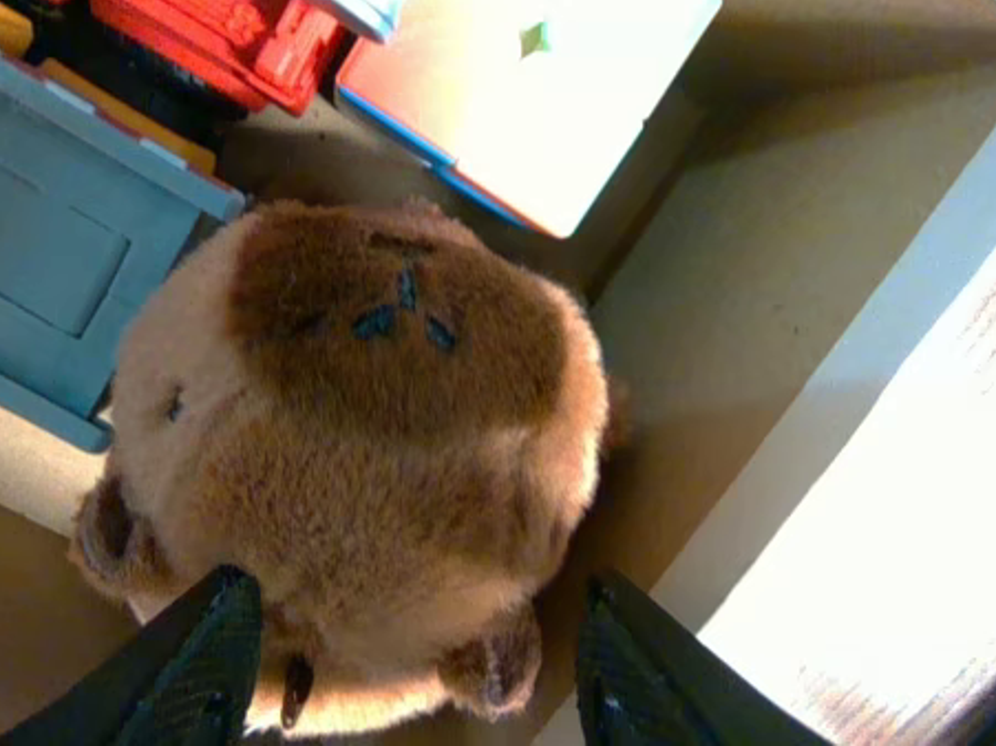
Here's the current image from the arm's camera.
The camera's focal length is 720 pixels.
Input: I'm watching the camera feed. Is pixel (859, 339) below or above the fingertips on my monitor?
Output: above
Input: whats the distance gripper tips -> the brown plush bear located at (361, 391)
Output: 31 mm
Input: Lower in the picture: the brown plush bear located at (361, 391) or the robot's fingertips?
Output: the robot's fingertips
